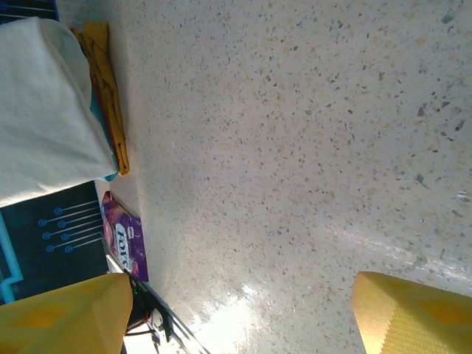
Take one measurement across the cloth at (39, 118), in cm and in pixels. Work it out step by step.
Physical size ≈ 19.6 cm
Edge pixels: (14, 21), (58, 190)
Size in the image = √((58 − 14)² + (190 − 21)²) = 175 px
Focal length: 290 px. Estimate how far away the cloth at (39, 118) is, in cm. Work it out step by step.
Distance from the camera = focal length × physical size ÷ size in the image = 290 × 19.6 ÷ 175 = 32.5 cm
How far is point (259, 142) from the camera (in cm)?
21.6
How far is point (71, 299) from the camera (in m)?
0.07
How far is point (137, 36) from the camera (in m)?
0.34
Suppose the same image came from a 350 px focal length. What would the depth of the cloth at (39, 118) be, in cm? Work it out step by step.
Distance from the camera = focal length × physical size ÷ size in the image = 350 × 19.6 ÷ 175 = 39.2 cm
